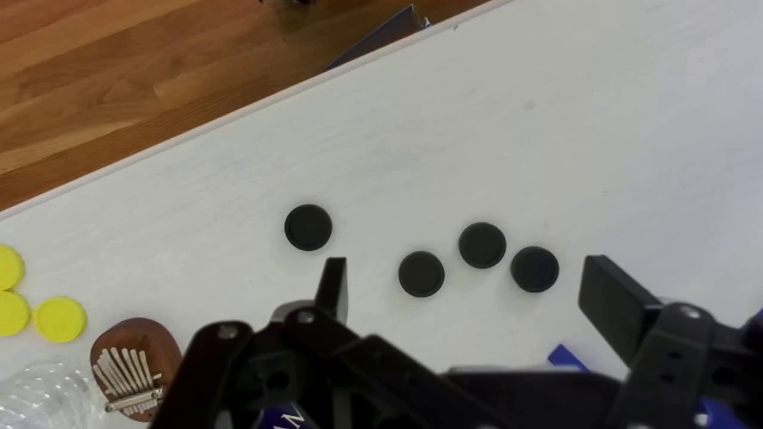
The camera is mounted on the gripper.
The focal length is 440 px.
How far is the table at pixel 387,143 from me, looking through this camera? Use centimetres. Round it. 29 cm.
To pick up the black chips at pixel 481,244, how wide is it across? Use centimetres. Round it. 3 cm.
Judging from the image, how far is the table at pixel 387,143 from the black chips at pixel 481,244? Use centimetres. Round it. 9 cm.
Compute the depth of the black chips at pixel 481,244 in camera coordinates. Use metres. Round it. 0.29 m.
